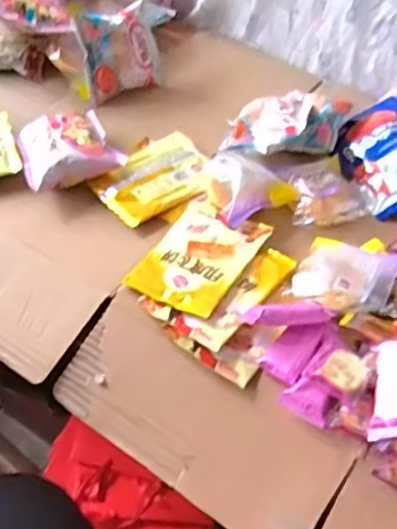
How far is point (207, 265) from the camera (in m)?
0.654
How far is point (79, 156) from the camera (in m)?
0.716
